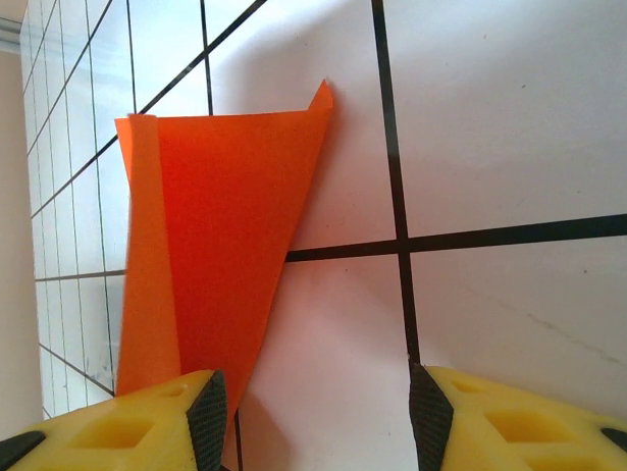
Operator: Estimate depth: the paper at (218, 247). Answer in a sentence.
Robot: The paper at (218, 247) sits 15 cm from the camera.
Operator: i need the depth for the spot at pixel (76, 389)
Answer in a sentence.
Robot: Relative to the camera, the spot at pixel (76, 389) sits at a depth of 43 cm.
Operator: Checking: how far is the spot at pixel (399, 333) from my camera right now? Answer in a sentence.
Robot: In this image, the depth of the spot at pixel (399, 333) is roughly 11 cm.
